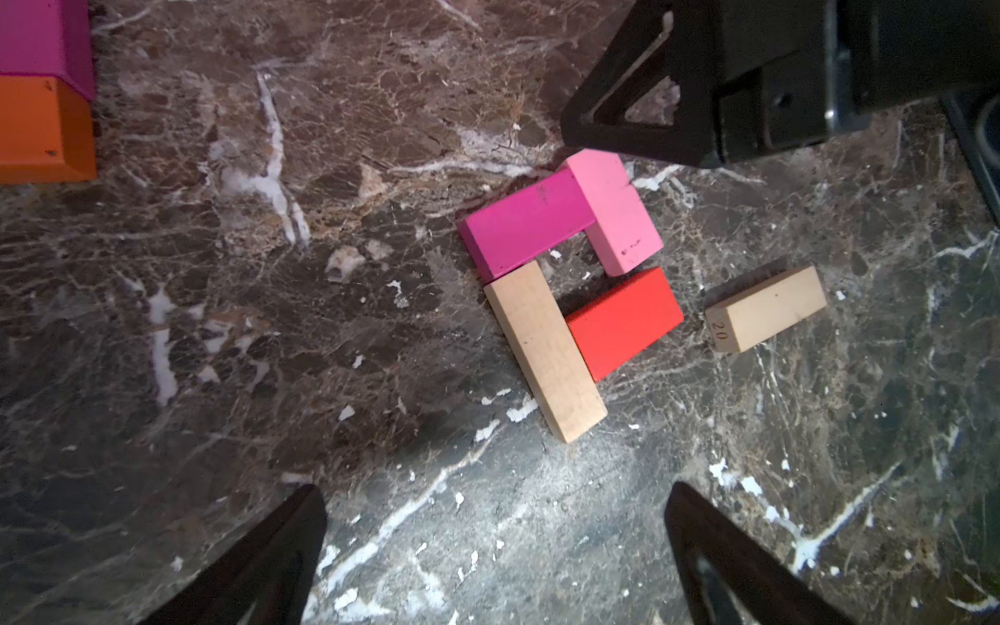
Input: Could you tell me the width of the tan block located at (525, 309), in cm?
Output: 2.7
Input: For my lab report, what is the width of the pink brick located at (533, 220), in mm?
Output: 28
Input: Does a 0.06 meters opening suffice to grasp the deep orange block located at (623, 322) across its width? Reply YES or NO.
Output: YES.
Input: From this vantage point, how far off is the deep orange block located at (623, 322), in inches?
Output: 6.7
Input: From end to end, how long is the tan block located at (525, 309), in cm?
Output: 7.5
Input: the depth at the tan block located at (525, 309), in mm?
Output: 157
